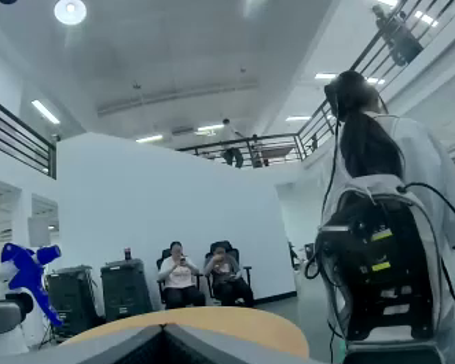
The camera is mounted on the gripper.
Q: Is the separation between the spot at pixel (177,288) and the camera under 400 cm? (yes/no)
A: Yes
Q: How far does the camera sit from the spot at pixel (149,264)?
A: Estimated at 245 cm.
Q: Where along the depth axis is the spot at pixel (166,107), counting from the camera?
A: Close to 495 cm.
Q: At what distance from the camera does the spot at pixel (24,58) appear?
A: Approximately 232 cm.
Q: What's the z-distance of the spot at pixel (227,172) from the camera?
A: Somewhere near 318 cm.
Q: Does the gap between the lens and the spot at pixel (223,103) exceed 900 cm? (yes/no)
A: No
